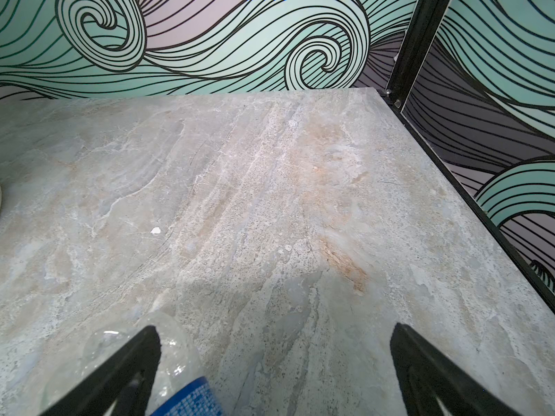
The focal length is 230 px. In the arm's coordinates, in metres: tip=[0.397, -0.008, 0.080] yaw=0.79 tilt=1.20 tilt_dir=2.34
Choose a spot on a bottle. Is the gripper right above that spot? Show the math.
Bottle: pixel (173, 382)
Going straight down, the gripper lands at: (266, 372)
Error right in the picture ≈ -0.058 m
Error up in the picture ≈ -0.004 m
Picture right, in the arm's axes = (cos(yaw), sin(yaw)) = (cos(0.79), sin(0.79)) = (0.704, 0.710)
Picture up, in the arm's axes = (-sin(yaw), cos(yaw)) = (-0.710, 0.704)
Move = error right * picture right + error up * picture up = -0.058 * (0.704, 0.710) + (-0.004) * (-0.710, 0.704) = (-0.038, -0.044) m
Goal = tip + move = (0.397, -0.008) + (-0.038, -0.044) = (0.359, -0.052) m
Distance to move = sqrt((-0.038)^2 + (-0.044)^2) = 0.058 m
Lined up (within 0.02 m)? 0.058 >= 0.02, so no
